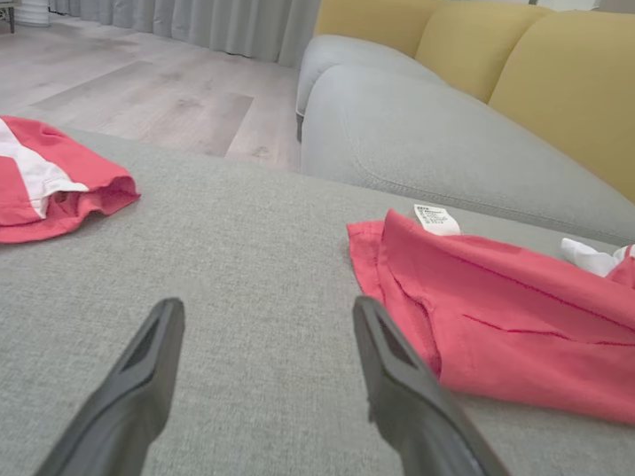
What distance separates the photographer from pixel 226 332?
21.6 cm

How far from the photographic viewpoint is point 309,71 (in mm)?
1885

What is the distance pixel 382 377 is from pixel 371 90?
3.538 feet

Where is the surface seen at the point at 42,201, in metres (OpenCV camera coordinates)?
(-0.171, -0.023, 0.254)

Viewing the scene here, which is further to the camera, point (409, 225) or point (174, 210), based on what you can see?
point (174, 210)

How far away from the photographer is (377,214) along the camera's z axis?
1.283 ft

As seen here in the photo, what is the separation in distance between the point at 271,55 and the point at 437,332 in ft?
12.11

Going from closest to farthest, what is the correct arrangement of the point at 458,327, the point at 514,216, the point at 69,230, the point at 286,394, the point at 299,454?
the point at 299,454 < the point at 286,394 < the point at 458,327 < the point at 69,230 < the point at 514,216

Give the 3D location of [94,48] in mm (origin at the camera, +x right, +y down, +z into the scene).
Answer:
(-1332, -1143, 2548)

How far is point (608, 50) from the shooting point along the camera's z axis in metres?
1.12

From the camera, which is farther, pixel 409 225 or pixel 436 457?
pixel 409 225

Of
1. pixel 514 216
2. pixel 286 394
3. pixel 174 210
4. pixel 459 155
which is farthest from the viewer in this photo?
pixel 459 155

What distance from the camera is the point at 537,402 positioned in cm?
21.7

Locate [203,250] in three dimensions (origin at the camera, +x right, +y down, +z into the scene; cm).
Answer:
(-7.2, 0.8, 27.1)

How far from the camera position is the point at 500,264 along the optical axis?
0.26 m

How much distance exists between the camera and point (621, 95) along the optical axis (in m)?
1.03

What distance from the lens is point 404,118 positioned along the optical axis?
87.5 cm

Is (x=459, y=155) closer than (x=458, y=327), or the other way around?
(x=458, y=327)

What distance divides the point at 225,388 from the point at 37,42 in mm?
2906

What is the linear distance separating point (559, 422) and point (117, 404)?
0.23m

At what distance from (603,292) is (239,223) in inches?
8.91

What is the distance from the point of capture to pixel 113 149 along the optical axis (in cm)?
39.8

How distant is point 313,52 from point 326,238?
1929mm
